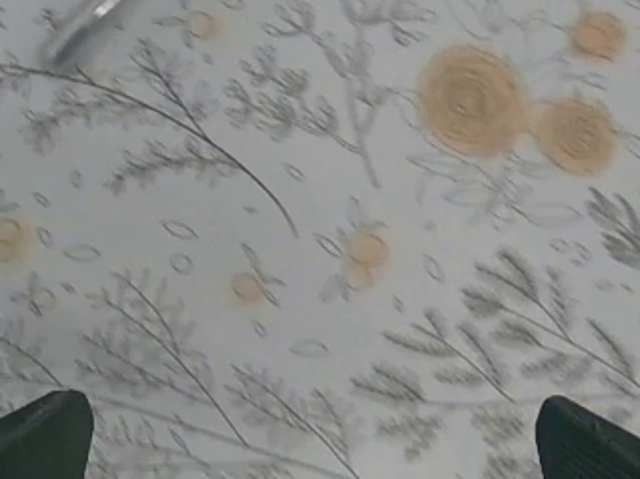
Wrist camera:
Operator: Need depth of the point at (241, 155) from the camera. Measure in cm. Format: JSON
Robot: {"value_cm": 26.7}
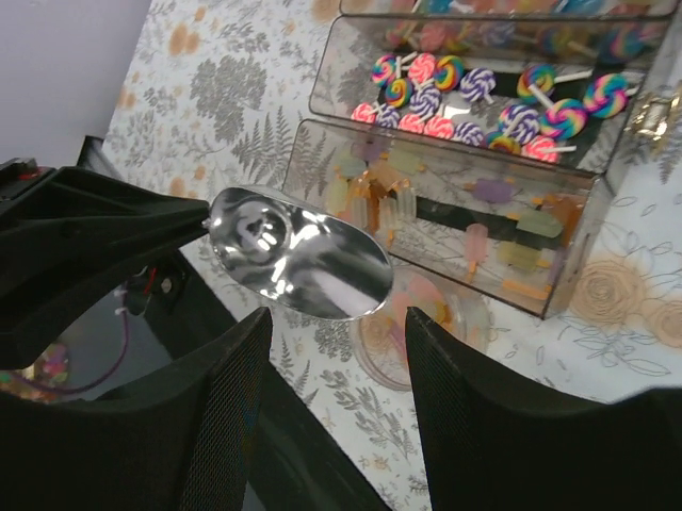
Operator: Need depth of the point at (493, 400) from the camera. Measure in cm. Format: JSON
Robot: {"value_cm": 6.7}
